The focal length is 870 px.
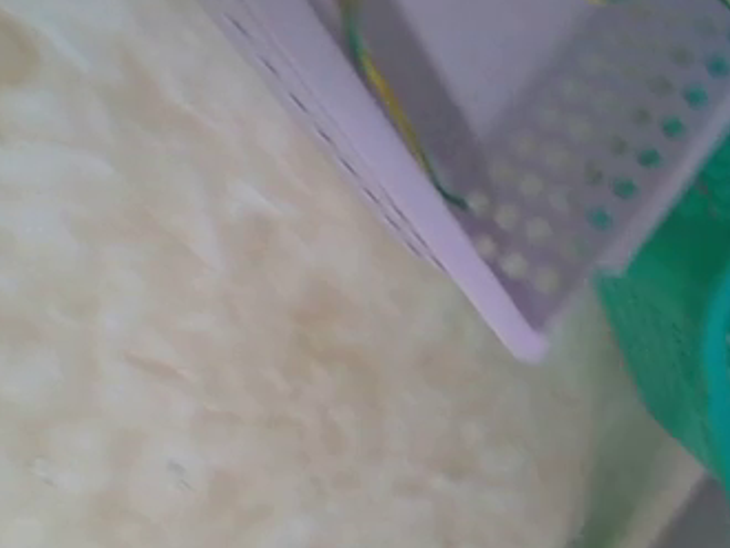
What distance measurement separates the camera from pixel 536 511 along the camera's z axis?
499mm

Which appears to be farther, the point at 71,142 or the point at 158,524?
the point at 158,524

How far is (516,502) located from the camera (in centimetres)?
48.1

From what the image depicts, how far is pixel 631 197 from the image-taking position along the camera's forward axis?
0.298 m

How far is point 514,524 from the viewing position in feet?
1.603

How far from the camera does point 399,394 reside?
0.377m

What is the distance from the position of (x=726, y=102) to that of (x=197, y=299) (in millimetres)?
193

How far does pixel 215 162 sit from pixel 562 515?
35.0 cm

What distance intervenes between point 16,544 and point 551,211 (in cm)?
21.2

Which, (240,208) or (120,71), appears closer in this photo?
(120,71)

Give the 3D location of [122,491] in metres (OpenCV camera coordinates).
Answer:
(-0.083, 0.076, 0.301)

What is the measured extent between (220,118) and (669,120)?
0.156 meters

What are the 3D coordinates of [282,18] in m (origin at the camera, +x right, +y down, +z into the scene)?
(-0.016, -0.050, 0.177)

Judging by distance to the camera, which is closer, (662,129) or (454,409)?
(662,129)

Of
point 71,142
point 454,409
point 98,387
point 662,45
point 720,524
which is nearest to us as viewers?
point 71,142

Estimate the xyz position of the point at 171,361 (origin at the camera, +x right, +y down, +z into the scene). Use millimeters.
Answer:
(-64, 30, 294)

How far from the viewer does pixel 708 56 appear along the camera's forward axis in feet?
1.035

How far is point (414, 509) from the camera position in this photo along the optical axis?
1.372 ft

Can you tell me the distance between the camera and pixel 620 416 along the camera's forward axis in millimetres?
521

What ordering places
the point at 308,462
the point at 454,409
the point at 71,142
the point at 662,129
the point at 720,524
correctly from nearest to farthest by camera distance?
1. the point at 71,142
2. the point at 662,129
3. the point at 308,462
4. the point at 454,409
5. the point at 720,524

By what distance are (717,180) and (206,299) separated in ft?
0.697

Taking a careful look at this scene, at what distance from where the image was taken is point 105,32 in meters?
0.242

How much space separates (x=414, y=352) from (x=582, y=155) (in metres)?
0.111
